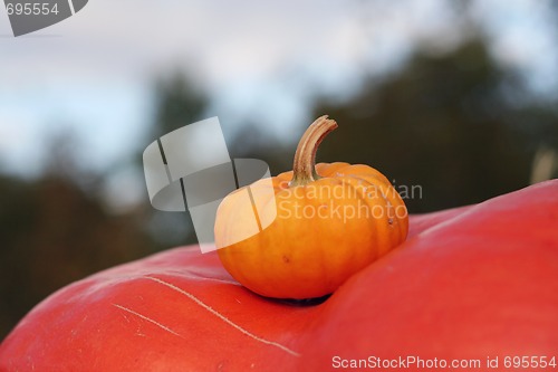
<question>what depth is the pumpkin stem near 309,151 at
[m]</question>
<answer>roughly 0.436 m</answer>
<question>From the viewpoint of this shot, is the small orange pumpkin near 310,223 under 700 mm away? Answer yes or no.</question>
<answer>yes</answer>
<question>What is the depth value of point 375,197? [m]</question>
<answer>roughly 0.428 m</answer>
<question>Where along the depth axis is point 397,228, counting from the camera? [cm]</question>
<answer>roughly 42.8 cm</answer>
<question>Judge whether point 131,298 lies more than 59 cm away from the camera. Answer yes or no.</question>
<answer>no</answer>
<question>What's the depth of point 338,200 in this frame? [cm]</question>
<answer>roughly 42.3 cm</answer>
